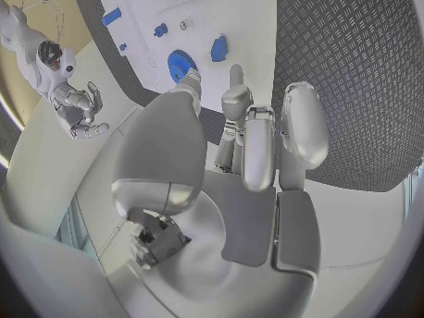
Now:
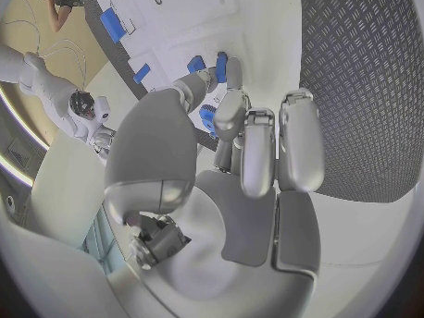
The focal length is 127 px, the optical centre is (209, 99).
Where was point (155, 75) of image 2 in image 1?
[125, 21]
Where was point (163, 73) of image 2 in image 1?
[133, 17]
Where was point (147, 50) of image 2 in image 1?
out of view
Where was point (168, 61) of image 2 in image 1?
out of view
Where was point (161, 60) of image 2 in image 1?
out of view
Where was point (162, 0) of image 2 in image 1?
out of view
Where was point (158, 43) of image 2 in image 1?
out of view
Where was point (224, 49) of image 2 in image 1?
out of view
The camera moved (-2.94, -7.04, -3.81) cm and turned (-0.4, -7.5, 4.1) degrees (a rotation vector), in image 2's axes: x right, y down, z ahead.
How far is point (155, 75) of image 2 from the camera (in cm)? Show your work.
In image 1: (125, 21)
Lens distortion: too large to triangulate
Depth ~ 25.4 cm
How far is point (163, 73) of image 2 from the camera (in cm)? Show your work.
In image 1: (133, 17)
Lens distortion: too large to triangulate
Depth ~ 24.2 cm
